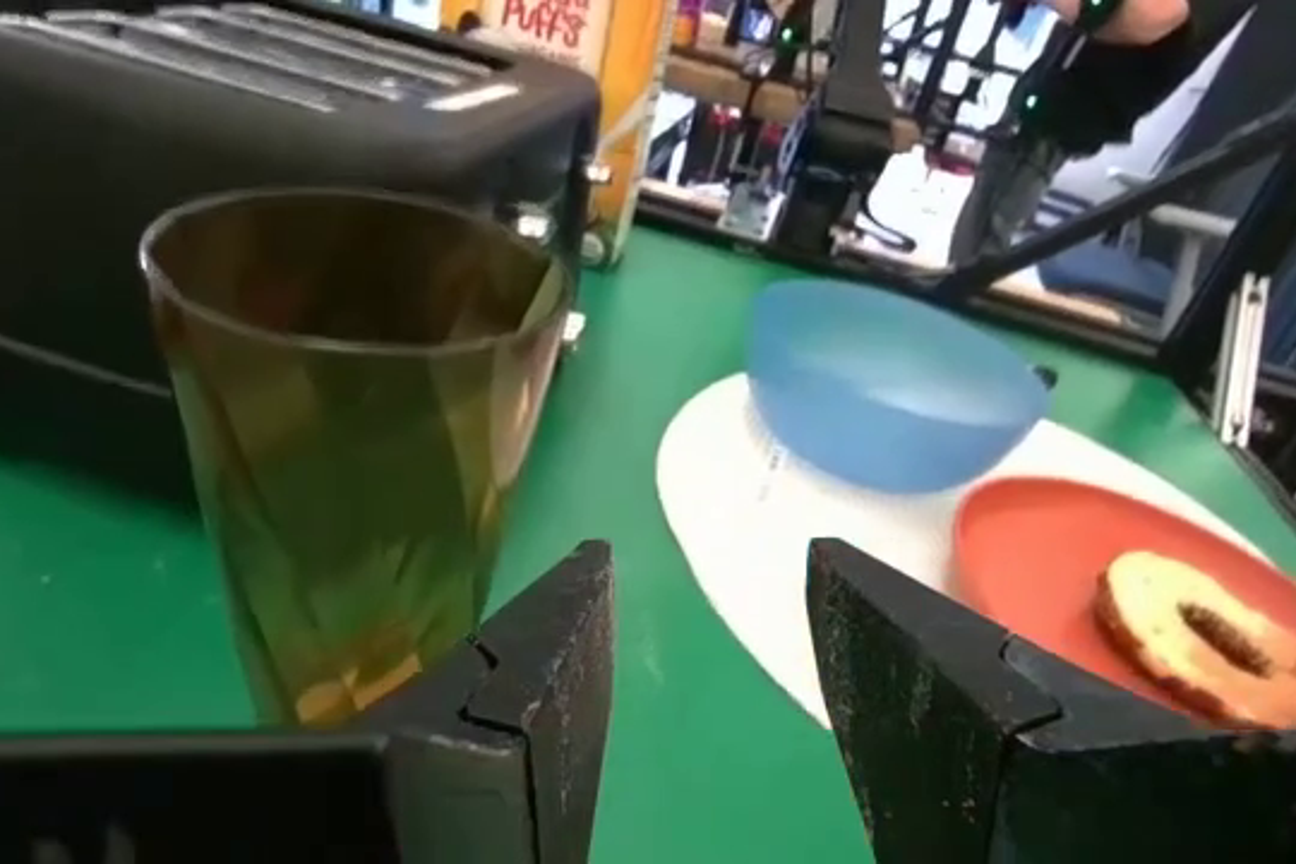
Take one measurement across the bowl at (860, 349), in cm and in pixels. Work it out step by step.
True size ~ 14.5 cm
Opposite edges: (750, 347), (1021, 437)
Size in the image = sqrt((1021 - 750)**2 + (437 - 347)**2) = 286 px
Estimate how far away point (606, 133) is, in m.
0.569
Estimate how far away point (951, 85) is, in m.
2.805
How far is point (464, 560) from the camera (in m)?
0.182
